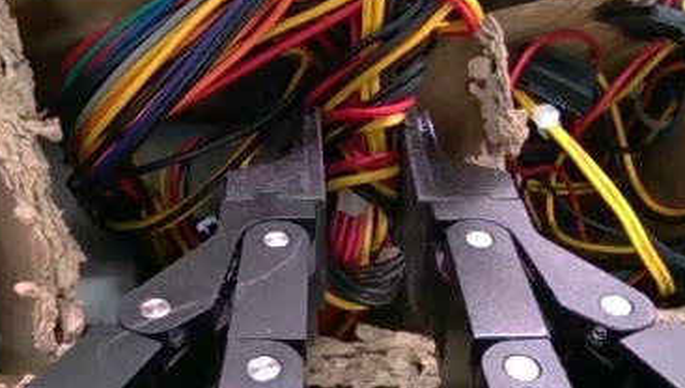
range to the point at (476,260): 10.9cm
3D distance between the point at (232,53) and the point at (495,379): 7.6cm
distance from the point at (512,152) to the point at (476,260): 6.1cm
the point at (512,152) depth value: 16.6cm
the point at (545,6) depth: 19.3cm
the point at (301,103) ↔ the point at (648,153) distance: 11.7cm
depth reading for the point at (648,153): 22.3cm
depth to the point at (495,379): 8.9cm
